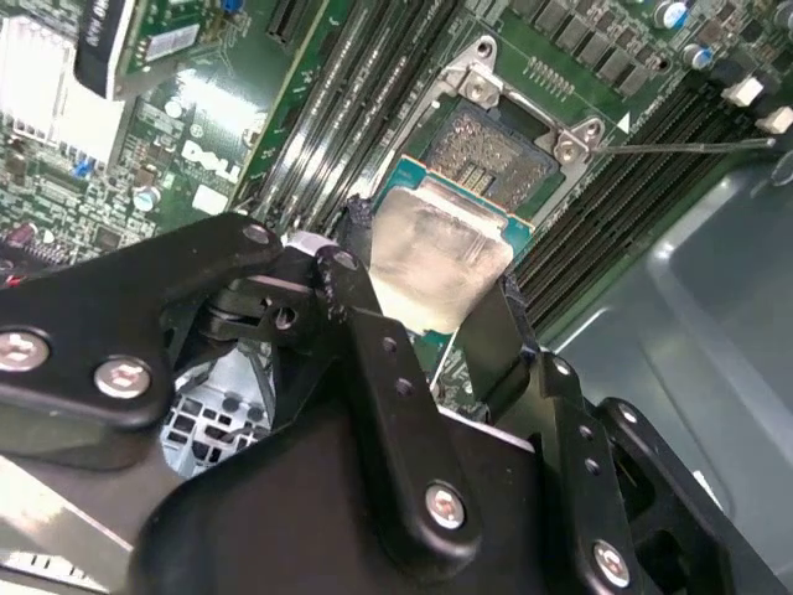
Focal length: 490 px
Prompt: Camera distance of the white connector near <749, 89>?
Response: Approx. 17.4 cm

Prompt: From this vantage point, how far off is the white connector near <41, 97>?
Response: Approx. 18.7 cm

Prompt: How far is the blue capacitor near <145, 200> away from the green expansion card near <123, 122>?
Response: Approx. 3.5 cm

